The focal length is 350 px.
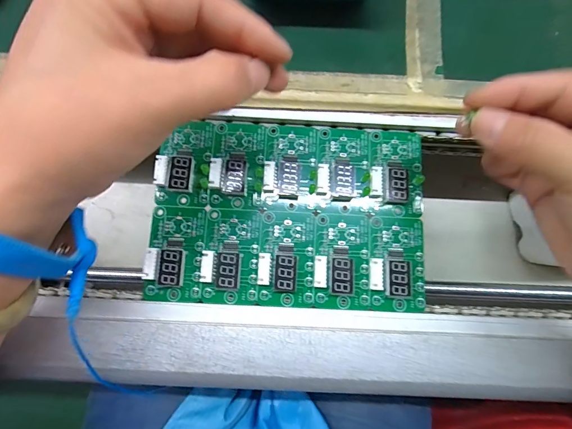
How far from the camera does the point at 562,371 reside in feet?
0.717

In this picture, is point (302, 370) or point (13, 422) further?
point (13, 422)

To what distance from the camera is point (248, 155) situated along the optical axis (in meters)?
0.243

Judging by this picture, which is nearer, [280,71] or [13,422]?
[280,71]

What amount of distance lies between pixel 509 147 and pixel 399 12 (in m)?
0.152

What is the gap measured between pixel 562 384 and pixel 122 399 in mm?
379

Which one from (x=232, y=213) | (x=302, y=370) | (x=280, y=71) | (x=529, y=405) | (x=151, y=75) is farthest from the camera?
(x=529, y=405)

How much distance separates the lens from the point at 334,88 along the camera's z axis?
0.238 metres

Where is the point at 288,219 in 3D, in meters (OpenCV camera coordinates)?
(0.002, 0.003, 0.236)

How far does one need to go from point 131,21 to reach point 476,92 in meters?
0.157

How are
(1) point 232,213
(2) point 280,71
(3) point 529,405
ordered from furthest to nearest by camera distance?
(3) point 529,405 → (1) point 232,213 → (2) point 280,71

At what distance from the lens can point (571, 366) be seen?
0.218 metres

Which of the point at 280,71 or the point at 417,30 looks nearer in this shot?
the point at 280,71

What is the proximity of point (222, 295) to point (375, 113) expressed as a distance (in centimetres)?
16.4

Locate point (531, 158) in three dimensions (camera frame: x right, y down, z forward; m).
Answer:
(0.112, -0.026, 0.158)

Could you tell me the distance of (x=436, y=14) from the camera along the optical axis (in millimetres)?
256

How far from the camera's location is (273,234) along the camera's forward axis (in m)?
0.234

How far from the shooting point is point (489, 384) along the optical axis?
0.696ft

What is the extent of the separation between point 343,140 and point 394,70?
61 mm

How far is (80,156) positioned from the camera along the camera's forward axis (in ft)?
0.411

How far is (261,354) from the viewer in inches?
8.21

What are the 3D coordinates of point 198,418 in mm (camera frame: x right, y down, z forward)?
(-90, 211, 360)

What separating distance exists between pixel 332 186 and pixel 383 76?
0.085 metres
